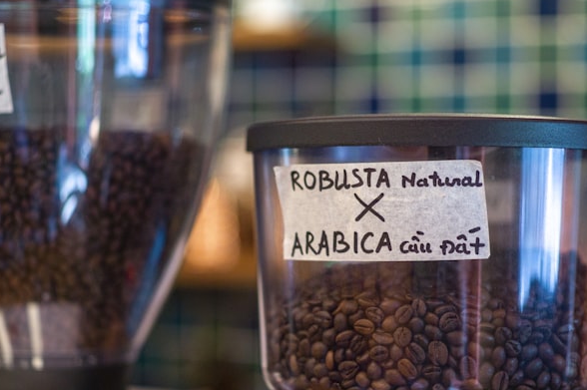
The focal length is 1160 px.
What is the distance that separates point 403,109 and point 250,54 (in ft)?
1.68

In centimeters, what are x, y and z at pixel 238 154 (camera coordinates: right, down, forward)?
(-16, -11, 327)

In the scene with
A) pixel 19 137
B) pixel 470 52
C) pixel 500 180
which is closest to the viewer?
pixel 500 180

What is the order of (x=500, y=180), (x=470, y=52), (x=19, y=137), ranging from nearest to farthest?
1. (x=500, y=180)
2. (x=19, y=137)
3. (x=470, y=52)

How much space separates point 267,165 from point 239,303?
9.30 feet

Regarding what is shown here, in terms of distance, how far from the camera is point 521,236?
1.97ft

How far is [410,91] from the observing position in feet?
10.6

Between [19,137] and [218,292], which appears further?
[218,292]

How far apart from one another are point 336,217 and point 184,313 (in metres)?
2.95

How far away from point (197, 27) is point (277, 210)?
7.9 inches

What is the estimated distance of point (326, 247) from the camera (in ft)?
2.02

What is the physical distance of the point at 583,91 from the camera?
3.03 meters

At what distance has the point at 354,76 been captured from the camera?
328 cm

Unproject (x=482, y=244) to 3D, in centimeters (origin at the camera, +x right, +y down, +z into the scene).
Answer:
(10, 3, 59)

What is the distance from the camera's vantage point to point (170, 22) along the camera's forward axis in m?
0.78

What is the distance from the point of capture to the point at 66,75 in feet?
2.47

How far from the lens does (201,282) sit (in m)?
3.24

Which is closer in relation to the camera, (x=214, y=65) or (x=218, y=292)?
(x=214, y=65)

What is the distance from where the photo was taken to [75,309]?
770mm

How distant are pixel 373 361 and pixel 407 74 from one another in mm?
2670

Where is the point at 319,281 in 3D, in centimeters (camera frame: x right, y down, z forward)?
(1, 5, 62)

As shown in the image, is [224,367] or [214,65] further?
[224,367]

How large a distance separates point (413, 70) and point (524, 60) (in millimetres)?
309
